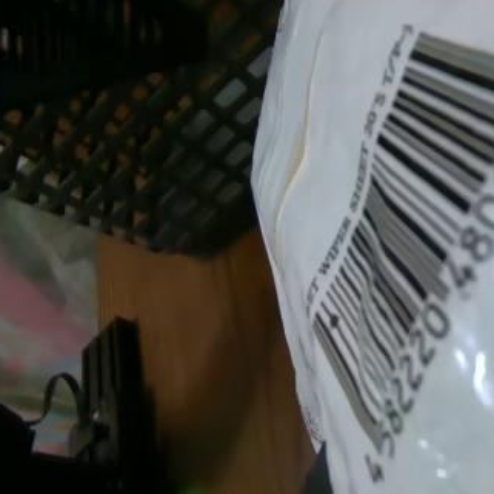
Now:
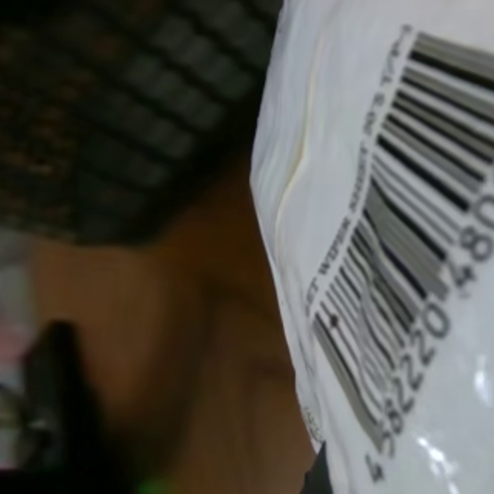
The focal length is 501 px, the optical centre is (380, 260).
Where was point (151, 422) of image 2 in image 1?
[201, 429]
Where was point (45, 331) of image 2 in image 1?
[108, 327]
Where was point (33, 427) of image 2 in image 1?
[92, 419]
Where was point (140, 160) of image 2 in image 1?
[216, 177]
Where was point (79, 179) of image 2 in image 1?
[159, 191]
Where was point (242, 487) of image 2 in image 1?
out of view
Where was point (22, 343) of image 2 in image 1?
[86, 338]
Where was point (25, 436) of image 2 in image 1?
[83, 427]
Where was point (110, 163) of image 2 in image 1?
[188, 178]
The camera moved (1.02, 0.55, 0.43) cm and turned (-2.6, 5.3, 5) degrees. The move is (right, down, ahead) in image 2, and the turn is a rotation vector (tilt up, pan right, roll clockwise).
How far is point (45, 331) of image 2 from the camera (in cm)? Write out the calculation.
Match in image 1: (108, 327)
Lens distortion: small
Corrected for the turn = (108, 327) rotated by (2.6, -5.3, -5) degrees = (53, 334)
Shift in x = 53 - 45 = 8 px, too small to triangulate
Depth by eye ≈ 51.7 cm
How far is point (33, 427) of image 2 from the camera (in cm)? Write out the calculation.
Match in image 1: (92, 419)
Lens distortion: too large to triangulate
Depth by eye ≈ 43.8 cm
